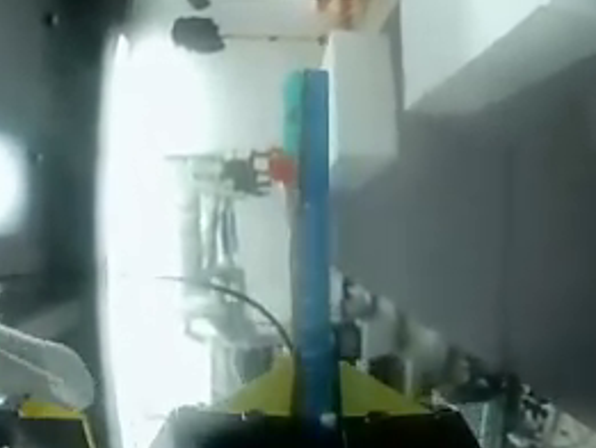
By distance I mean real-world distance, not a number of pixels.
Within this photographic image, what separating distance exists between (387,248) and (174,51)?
388.8 centimetres

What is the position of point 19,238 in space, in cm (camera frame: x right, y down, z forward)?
(-239.8, 16.8, 366.3)

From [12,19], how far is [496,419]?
4171 mm

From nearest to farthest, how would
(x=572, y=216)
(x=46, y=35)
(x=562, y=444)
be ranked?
(x=572, y=216), (x=562, y=444), (x=46, y=35)

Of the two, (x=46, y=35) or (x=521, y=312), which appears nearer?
(x=521, y=312)

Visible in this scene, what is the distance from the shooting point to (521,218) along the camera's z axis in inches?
21.12

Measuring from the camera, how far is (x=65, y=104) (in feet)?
13.801

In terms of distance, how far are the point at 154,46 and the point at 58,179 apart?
1.584m

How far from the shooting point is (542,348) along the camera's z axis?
1.588ft

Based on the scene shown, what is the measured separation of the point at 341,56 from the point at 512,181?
639 millimetres

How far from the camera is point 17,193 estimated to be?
3589mm

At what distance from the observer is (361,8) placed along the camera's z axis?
13.595 feet

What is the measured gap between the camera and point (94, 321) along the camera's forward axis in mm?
4322

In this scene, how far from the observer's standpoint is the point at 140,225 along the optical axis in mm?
4298

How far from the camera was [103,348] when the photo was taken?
4.300 metres

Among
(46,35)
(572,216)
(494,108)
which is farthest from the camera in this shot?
(46,35)

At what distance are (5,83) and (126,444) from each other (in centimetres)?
352.3

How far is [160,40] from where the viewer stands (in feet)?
14.199

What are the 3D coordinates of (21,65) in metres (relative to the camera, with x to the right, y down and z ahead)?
(-2.339, -1.273, 3.409)

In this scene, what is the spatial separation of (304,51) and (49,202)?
2846 millimetres

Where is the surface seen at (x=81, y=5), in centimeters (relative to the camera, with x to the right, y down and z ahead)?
(-224.5, -216.2, 419.3)

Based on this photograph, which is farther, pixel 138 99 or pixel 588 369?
pixel 138 99

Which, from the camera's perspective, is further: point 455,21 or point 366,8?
point 366,8
